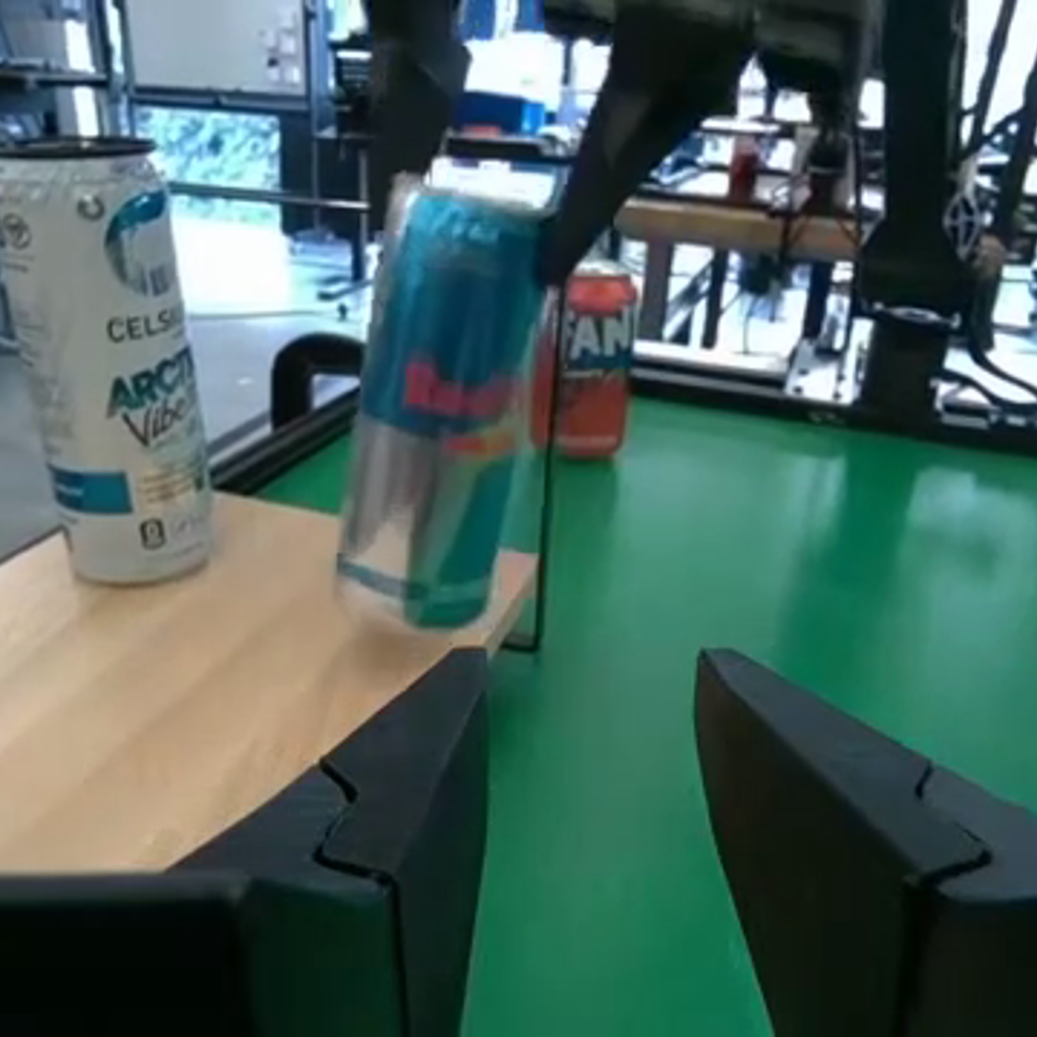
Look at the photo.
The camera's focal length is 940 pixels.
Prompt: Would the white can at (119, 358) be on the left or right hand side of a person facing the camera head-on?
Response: right

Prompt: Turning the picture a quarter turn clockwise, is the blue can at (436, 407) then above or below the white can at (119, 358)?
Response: below

